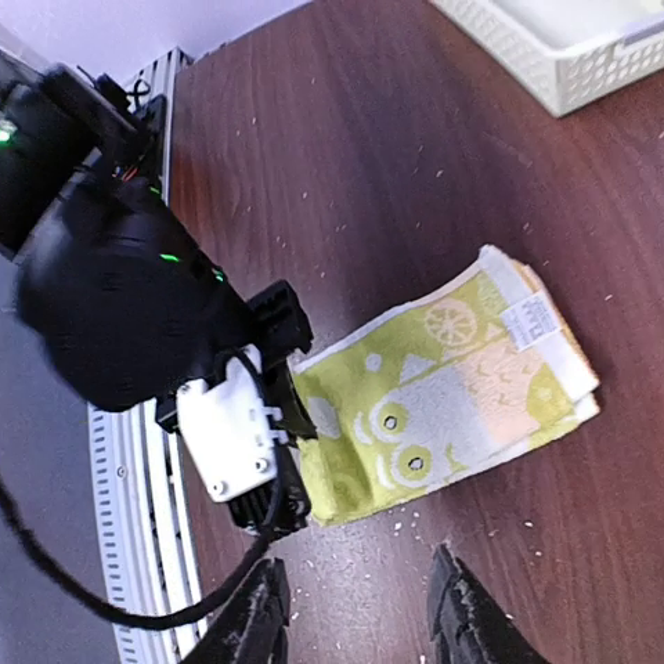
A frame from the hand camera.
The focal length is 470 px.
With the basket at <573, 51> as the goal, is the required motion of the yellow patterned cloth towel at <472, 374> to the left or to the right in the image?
right
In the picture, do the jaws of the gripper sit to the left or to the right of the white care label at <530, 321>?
left
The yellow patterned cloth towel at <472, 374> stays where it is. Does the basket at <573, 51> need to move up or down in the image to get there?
down
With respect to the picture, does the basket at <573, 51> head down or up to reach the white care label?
down
